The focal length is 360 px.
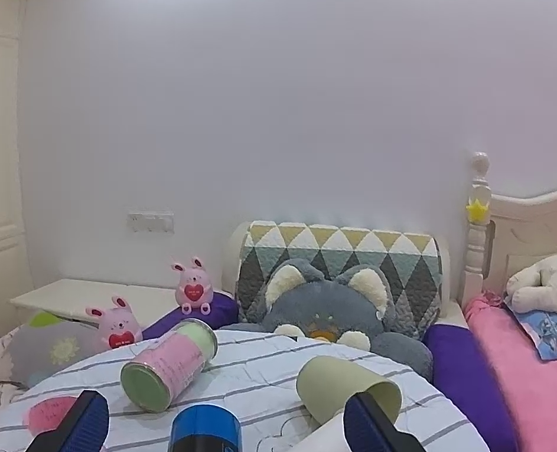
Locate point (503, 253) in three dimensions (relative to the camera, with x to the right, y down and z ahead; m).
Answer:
(0.817, 0.053, 1.138)

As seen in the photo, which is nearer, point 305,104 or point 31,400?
point 31,400

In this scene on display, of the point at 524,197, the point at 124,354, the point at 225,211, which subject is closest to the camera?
the point at 124,354

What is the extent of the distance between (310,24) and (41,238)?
177.4 centimetres

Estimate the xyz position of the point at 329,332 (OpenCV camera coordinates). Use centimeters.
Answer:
(14.6, 28.8, 97.2)

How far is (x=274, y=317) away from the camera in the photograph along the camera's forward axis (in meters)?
1.04

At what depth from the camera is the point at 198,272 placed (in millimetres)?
1071

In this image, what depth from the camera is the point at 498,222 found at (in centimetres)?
112.6

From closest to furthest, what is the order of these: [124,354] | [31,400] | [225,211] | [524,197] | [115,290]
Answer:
[31,400] < [124,354] < [524,197] < [225,211] < [115,290]

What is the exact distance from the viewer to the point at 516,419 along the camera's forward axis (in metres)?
0.55

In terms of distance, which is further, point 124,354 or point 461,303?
point 461,303

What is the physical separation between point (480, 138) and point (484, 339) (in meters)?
0.68

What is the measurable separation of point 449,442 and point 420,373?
53.5cm

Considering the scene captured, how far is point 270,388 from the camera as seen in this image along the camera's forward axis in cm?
42.0

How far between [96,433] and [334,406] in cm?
27.6

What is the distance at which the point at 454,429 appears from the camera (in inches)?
13.05

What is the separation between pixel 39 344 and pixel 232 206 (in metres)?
0.91

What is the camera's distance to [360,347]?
91.3 centimetres

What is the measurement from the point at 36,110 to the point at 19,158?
0.32 meters

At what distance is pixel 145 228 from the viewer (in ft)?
5.16

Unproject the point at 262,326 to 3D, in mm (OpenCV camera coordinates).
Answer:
(-46, 299, 1064)

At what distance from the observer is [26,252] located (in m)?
1.82

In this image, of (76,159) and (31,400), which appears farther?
(76,159)
